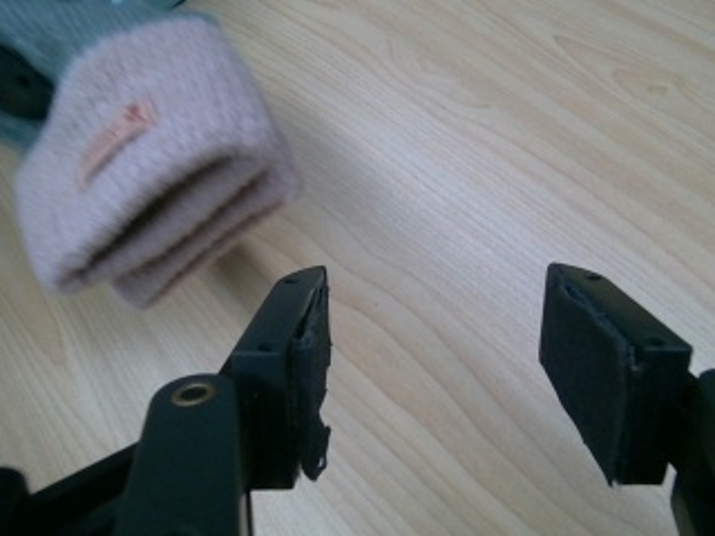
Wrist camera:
| the point at (363,61) depth (from camera) | 27.4cm |
| the pink cuff at (146,157) depth (from camera) | 13.4cm |
| the point at (456,41) depth (from camera) | 26.9cm |
| the point at (481,454) depth (from camera) | 17.9cm |
| the point at (289,237) depth (from camera) | 23.4cm |
| the point at (251,54) depth (from camera) | 29.2cm |
